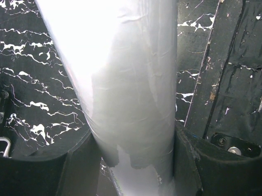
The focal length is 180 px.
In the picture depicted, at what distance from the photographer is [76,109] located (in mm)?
360

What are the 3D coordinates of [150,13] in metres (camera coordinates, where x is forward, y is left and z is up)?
(0.058, -0.006, 0.028)

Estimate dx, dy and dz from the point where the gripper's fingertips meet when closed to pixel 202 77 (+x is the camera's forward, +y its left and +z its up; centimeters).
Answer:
(14.0, -11.3, 5.3)

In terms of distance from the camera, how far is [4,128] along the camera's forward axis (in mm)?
419

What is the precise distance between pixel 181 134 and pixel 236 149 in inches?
8.69

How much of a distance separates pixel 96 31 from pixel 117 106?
3.1cm

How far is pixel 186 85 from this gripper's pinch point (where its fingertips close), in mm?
173

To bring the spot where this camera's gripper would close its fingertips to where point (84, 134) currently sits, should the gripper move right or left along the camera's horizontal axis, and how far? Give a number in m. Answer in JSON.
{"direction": "left", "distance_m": 0.031}

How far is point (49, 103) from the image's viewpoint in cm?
38.1

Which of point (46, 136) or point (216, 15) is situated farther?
point (46, 136)

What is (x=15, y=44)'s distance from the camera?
409mm

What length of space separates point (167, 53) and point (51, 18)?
4.4cm

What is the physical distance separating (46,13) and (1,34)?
46.6 cm

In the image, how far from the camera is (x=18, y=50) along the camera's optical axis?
1.334 ft

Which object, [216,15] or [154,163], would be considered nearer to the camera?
[154,163]

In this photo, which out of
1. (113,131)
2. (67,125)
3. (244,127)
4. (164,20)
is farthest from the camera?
(67,125)

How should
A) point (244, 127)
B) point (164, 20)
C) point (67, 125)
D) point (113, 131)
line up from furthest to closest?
point (67, 125) > point (244, 127) > point (113, 131) > point (164, 20)

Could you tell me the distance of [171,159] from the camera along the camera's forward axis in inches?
4.24

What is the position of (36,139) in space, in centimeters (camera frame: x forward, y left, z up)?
(39.3, 20.6, -9.2)

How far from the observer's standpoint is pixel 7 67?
0.417 m

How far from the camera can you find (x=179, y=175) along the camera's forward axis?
10.1 cm

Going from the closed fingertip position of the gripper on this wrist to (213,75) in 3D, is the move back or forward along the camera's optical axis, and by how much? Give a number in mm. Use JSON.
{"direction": "forward", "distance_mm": 136}

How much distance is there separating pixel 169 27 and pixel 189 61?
0.797ft

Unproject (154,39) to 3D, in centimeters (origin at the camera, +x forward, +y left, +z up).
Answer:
(6.3, -0.8, 2.1)

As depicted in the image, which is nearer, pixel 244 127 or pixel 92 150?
pixel 92 150

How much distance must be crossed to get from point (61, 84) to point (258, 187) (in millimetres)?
377

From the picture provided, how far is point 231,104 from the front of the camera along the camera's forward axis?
0.901ft
